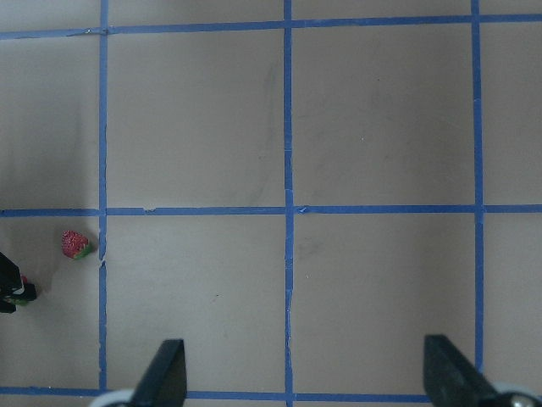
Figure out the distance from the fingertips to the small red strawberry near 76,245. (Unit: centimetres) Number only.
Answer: 41.7
